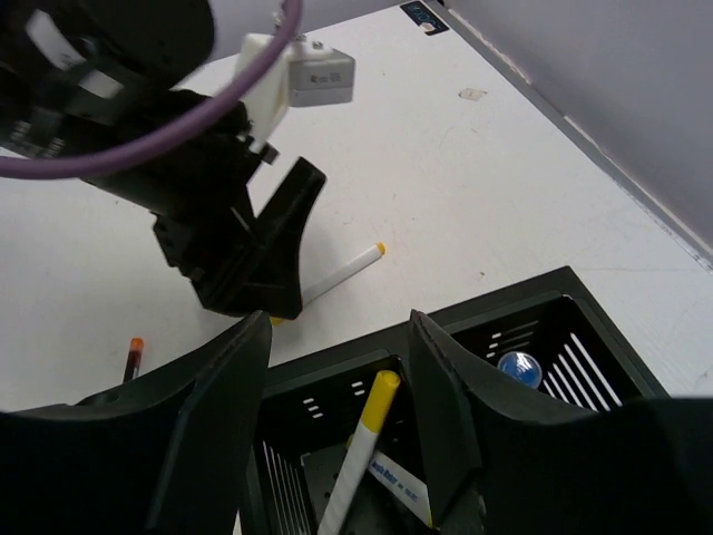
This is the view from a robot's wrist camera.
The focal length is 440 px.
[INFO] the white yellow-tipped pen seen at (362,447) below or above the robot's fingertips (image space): below
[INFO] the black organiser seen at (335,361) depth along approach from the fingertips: 0.8 inches
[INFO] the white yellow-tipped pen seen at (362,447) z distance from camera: 8.8 inches
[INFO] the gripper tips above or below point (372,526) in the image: above
